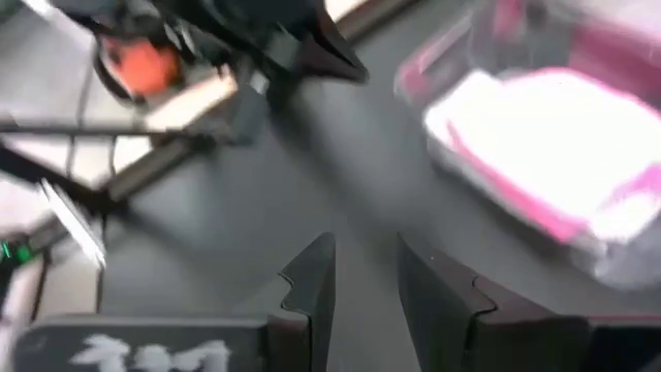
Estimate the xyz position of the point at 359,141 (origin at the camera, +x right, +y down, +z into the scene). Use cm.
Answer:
(3.7, -6.0, 43.6)

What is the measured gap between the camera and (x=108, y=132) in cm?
49.8

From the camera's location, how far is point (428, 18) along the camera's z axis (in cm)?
49.5

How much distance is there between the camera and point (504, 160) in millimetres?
292

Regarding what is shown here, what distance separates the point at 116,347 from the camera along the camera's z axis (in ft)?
0.116

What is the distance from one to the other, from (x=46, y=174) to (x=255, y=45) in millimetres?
488

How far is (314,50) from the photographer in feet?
0.790

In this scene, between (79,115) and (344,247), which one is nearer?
(344,247)

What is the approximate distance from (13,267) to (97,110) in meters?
2.655

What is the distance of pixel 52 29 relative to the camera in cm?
429.9

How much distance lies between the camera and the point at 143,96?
247.8cm

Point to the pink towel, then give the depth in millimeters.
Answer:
(559, 145), 284 millimeters

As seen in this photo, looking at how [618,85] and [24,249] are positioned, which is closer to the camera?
[618,85]

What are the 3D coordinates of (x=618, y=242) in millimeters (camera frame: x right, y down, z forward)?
(223, 43, 258)

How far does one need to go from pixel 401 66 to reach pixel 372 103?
70 millimetres

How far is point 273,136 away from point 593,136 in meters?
0.390

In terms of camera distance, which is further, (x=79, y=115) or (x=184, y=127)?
(x=79, y=115)

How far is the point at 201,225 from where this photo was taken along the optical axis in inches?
19.03
